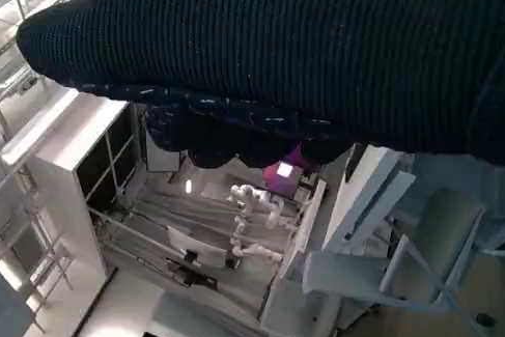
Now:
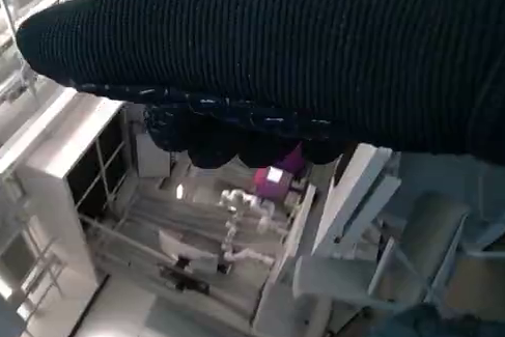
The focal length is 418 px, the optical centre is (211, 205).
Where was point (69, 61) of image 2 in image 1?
on the gripper
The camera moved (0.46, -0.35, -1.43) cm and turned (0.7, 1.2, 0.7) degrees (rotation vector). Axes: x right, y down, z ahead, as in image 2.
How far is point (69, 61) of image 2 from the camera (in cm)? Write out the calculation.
Match in image 1: it moves with the camera, so can't triangulate
Estimated depth ≈ 8.4 cm
